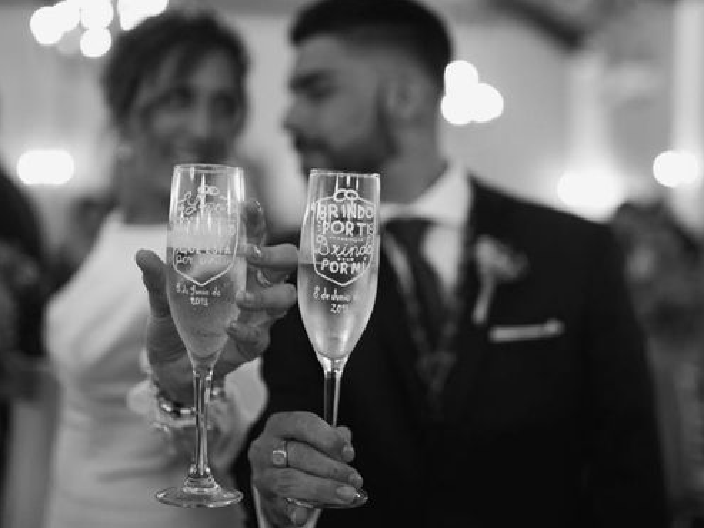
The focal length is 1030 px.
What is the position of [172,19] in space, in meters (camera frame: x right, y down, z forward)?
(-0.33, -0.45, 1.88)

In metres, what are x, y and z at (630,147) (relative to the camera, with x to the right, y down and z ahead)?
(3.32, -1.39, 12.25)

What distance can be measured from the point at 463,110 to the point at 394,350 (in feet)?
29.5

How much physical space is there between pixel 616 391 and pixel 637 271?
2.19m

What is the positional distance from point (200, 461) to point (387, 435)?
0.57 metres

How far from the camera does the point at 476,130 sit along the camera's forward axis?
1416cm

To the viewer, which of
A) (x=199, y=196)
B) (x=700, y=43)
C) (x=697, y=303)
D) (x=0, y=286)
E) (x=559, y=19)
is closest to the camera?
(x=199, y=196)

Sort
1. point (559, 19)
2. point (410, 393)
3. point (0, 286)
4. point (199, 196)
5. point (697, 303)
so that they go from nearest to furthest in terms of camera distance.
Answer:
1. point (199, 196)
2. point (410, 393)
3. point (0, 286)
4. point (697, 303)
5. point (559, 19)

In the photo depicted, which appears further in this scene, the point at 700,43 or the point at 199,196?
the point at 700,43

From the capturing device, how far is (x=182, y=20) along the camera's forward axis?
1875mm

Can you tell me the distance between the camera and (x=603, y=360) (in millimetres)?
1753

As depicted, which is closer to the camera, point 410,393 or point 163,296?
point 163,296

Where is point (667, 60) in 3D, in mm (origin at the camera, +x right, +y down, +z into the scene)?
(3344, -2156, 10891)

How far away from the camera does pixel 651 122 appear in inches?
457

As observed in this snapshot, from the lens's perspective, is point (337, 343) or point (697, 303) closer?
point (337, 343)

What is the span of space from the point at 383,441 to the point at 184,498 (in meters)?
0.59

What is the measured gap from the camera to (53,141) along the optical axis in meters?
13.5

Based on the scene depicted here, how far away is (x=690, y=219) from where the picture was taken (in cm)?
1002

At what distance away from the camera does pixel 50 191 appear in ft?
42.3

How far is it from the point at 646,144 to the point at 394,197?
34.9 ft

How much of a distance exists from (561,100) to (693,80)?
438cm

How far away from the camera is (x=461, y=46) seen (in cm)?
1391

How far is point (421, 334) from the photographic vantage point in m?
1.65
